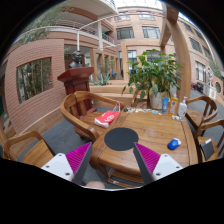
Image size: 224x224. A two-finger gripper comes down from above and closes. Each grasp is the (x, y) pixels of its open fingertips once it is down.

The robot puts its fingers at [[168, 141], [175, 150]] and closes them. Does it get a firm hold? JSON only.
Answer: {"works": true}

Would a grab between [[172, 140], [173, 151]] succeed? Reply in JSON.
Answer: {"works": true}

